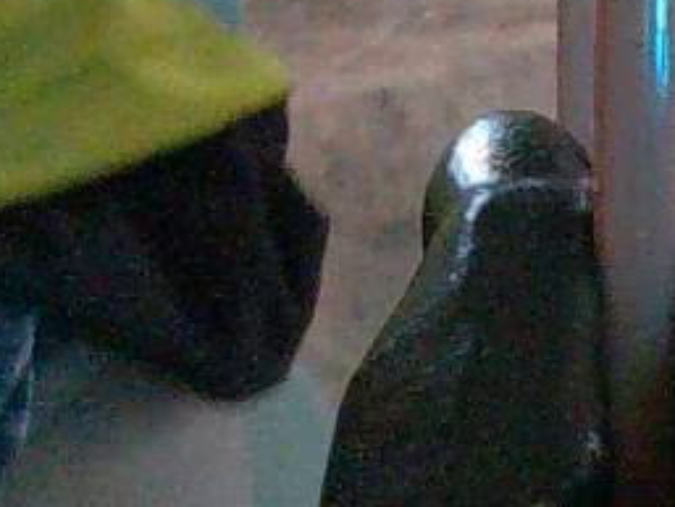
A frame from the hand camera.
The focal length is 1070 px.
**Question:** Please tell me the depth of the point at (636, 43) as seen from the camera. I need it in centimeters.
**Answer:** 7.2 centimeters.

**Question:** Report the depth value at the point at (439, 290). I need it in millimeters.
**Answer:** Its depth is about 70 millimeters.

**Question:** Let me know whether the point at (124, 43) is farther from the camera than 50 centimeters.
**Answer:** No

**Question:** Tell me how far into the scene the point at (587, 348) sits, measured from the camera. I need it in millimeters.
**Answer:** The depth is 64 millimeters.

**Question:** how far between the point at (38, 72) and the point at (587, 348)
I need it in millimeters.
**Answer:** 313 millimeters or so.

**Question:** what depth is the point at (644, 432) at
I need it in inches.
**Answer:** Around 2.7 inches.

